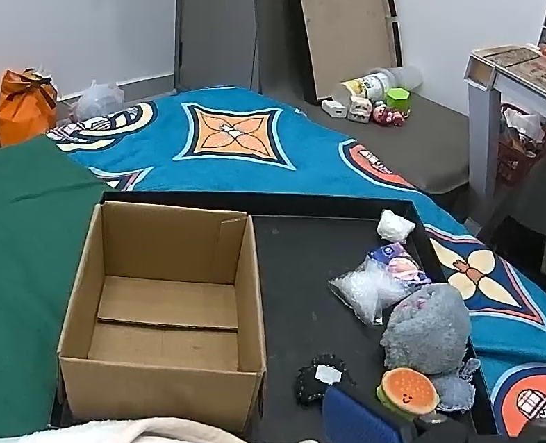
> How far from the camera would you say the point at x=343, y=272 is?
Looks like 60.3 cm.
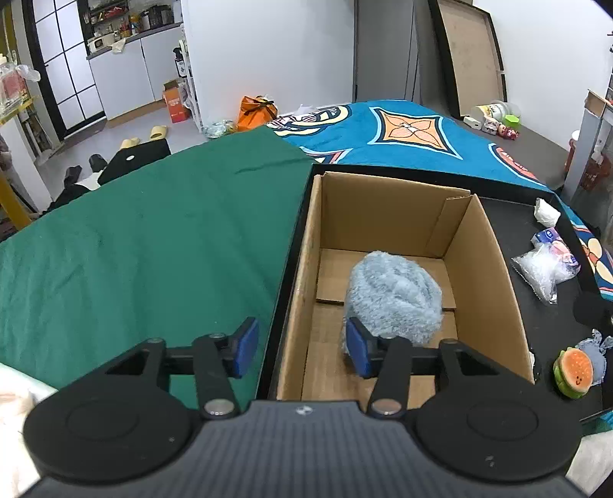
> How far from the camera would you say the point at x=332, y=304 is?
Looks like 26.1 cm.
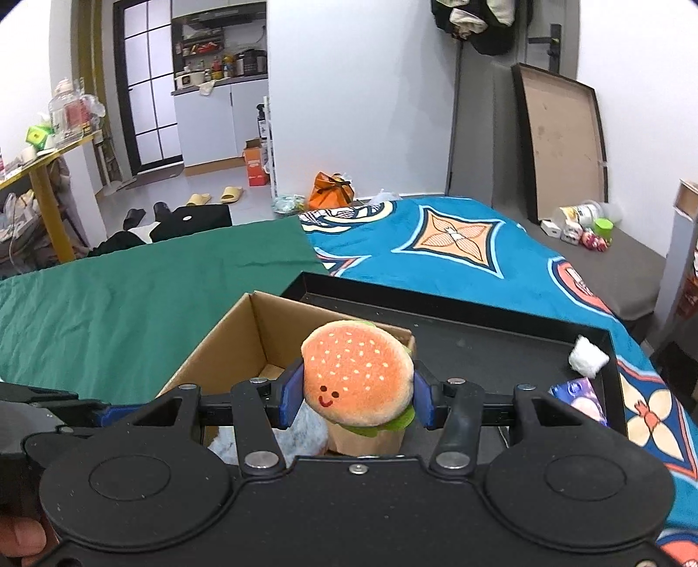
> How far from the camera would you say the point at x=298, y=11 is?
Looks like 105.0 cm.
